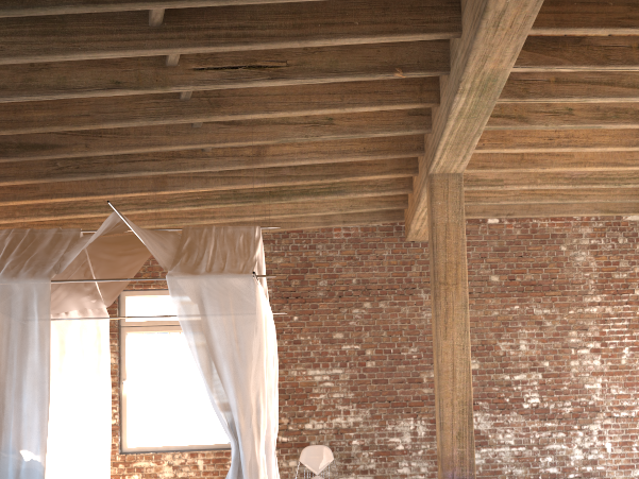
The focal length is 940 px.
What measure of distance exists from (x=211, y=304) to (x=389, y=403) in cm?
388

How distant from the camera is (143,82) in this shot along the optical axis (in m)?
6.63

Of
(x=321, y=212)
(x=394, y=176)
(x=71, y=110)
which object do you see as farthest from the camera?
(x=321, y=212)

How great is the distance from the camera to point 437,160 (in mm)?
7735

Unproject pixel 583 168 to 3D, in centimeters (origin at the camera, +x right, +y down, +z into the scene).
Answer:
(250, -68, 891)

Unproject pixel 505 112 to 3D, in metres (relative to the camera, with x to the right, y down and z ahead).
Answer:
(1.52, -1.04, 7.80)

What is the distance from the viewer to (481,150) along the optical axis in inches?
329

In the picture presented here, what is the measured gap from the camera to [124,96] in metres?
7.23

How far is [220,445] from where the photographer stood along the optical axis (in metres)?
10.2

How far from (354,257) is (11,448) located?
15.9ft

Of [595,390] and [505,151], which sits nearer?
[505,151]

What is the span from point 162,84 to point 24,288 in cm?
176

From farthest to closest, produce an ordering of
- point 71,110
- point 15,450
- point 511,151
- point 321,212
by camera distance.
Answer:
1. point 321,212
2. point 511,151
3. point 71,110
4. point 15,450

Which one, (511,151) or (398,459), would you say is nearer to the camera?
(511,151)

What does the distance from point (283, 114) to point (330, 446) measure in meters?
4.31

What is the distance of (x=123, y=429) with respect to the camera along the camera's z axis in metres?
10.3

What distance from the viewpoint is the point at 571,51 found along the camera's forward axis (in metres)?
6.66

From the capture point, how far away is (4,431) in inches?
266

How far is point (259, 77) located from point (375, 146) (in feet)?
6.47

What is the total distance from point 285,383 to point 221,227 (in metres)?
2.93

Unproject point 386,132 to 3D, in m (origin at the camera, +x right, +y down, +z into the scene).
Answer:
(0.54, -0.86, 7.77)

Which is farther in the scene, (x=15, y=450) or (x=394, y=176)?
(x=394, y=176)

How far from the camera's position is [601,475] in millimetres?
9996
